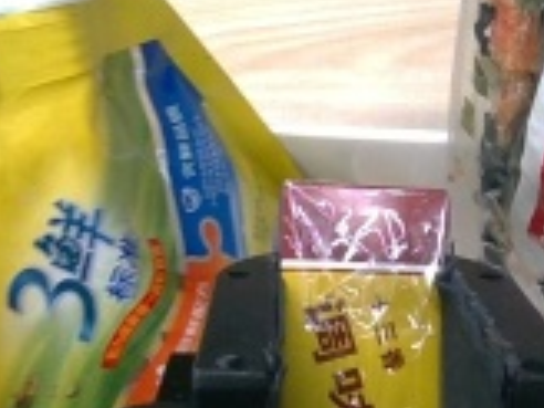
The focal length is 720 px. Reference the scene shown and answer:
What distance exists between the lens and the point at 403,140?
21.0cm

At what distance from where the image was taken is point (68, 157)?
152 millimetres

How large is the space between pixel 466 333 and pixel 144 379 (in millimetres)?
110

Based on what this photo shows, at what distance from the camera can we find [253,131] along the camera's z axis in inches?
8.86

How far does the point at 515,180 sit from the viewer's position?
0.166 meters

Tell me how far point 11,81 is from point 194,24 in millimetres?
266

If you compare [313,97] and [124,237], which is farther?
[313,97]

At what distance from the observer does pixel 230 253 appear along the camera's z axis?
0.202 meters

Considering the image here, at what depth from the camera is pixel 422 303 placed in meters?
0.103

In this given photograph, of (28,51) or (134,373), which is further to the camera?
(134,373)

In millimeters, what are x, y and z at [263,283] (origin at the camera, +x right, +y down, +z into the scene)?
(-1, 11, 100)

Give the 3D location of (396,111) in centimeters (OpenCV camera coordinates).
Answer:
(5.5, -4.0, 32.0)

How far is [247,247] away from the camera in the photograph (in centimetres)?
21.1

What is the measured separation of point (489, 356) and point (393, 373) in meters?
0.021

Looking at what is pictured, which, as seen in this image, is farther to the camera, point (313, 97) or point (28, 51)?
point (313, 97)

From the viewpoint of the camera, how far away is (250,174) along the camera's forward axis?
0.734ft

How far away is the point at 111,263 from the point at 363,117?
0.621 ft
